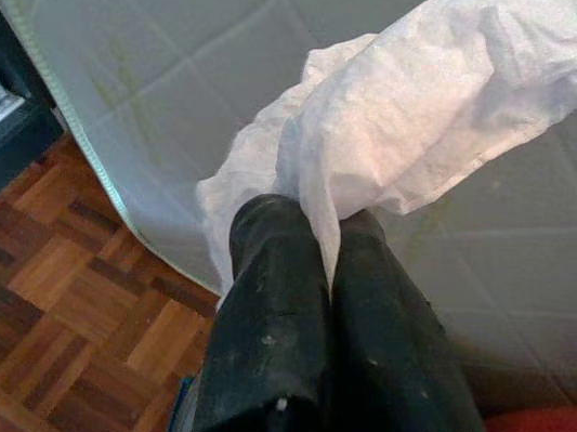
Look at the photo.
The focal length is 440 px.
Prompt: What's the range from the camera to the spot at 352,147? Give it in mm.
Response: about 73 millimetres

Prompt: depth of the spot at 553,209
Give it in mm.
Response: about 252 millimetres

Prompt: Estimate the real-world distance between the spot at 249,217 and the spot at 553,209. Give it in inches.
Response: about 9.5 inches

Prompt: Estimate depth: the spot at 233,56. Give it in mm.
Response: about 284 millimetres

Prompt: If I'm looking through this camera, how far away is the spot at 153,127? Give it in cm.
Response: about 42.0 centimetres

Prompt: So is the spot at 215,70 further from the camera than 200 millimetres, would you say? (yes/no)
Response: yes

